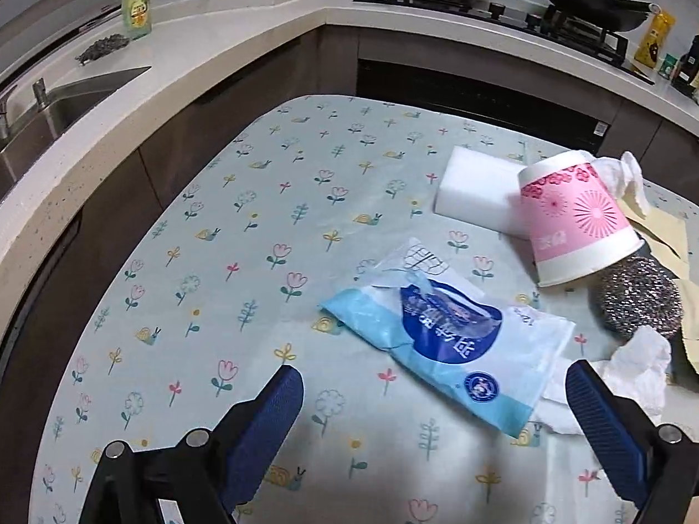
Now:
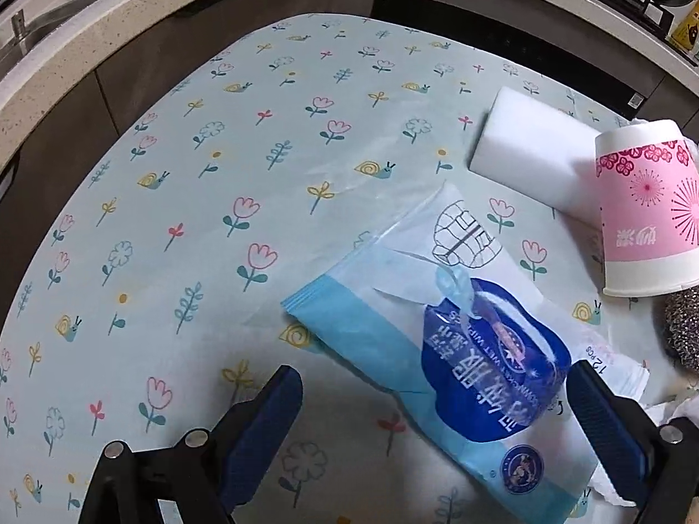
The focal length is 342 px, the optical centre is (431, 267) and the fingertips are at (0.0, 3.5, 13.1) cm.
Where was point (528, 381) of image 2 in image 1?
[470, 325]
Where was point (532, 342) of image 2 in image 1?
[474, 311]
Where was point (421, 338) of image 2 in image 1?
[400, 308]
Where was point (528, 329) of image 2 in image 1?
[472, 306]
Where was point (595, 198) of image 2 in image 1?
[523, 219]
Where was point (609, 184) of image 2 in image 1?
[529, 207]
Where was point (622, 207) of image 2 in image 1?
[539, 221]
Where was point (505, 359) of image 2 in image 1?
[452, 313]
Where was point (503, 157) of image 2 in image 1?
[455, 201]
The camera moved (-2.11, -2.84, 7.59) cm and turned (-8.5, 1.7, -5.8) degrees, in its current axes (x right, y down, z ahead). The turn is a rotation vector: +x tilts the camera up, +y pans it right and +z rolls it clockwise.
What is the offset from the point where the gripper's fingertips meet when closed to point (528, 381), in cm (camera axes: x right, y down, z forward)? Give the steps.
Match in image 1: (470, 325)
Lens distortion: small
Without the rotation = (470, 325) rotated by (8.5, -1.7, 5.8) degrees = (456, 277)
Disparity in y = 277 − 381 = -104 px
Pixels from centre = 277 − 267 = 10 px
Depth = (focal length × move down − pixels from centre × move ahead) / disparity = (342 × (-2.84) − 10 × 7.59) / (-104) = (-971.28 − 75.9) / (-104) = -1047.18 / (-104) = 10.1 cm
Right of the camera ≈ 3.1 cm
Down from the camera ≈ 3.6 cm
Offset = (right, down, depth) − fingertips = (3.1, 3.6, 10.1) − (0.0, 3.5, 13.1) = (3.1, 0.1, -3.0) cm
If I closed now, would that point be between the fingertips? maybe
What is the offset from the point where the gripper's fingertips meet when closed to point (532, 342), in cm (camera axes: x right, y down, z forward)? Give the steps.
Match in image 1: (474, 311)
Lens distortion: small
Without the rotation = (474, 311) rotated by (8.5, -1.7, 5.8) degrees = (461, 264)
Disparity in y = 264 − 342 = -78 px
Pixels from centre = 264 − 267 = -3 px
Depth = (focal length × move down − pixels from centre × move ahead) / disparity = (342 × (-2.84) − (-3) × 7.59) / (-78) = (-971.28 − (-22.77)) / (-78) = -948.51 / (-78) = 12.2 cm
Right of the camera ≈ 3.8 cm
Down from the camera ≈ 2.8 cm
Offset = (right, down, depth) − fingertips = (3.8, 2.8, 12.2) − (0.0, 3.5, 13.1) = (3.8, -0.7, -0.9) cm
If I closed now, would that point be between the fingertips? maybe
